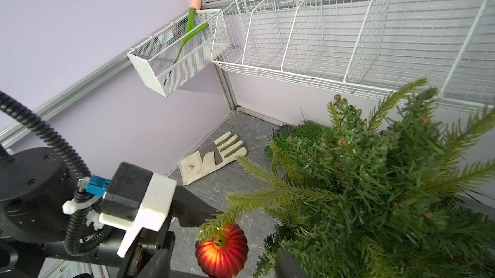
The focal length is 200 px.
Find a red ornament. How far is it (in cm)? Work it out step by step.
Position in the image: (222, 255)
Endpoints: (200, 267), (247, 243)
Span in the image = √((247 − 200)² + (267 − 243)²) = 53 px
True span ≈ 4.9 cm
Depth = focal length × true span / span in the image = 200 × 4.9 / 53 = 18.5 cm
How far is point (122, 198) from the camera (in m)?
0.138
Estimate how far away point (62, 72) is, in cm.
50.1
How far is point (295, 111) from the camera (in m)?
0.632
